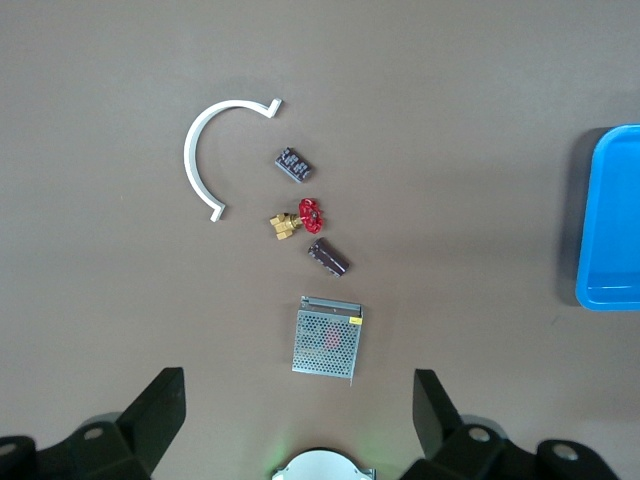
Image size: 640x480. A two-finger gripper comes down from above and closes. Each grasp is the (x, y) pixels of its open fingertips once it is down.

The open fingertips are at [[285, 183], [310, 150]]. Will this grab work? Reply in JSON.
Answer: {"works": true}

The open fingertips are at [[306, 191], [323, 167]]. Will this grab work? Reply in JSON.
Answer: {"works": false, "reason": "misses"}

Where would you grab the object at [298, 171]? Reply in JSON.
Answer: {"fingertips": [[284, 177], [305, 151]]}

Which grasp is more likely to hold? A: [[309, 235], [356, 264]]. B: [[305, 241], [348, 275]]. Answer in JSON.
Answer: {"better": "B", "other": "slips"}

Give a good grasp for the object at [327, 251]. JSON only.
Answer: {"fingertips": [[320, 266], [338, 245]]}

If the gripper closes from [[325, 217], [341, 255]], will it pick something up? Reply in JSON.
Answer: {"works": false, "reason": "slips"}

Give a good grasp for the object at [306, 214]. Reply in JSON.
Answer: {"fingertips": [[297, 218], [325, 208]]}

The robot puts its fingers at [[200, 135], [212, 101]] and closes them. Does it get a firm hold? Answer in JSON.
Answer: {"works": false, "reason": "finger_hits_object"}

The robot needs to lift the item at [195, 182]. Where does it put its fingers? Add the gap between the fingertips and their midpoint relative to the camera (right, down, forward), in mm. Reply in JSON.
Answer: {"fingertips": [[186, 125], [206, 136]], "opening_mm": 32, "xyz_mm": [-183, -164, 558]}

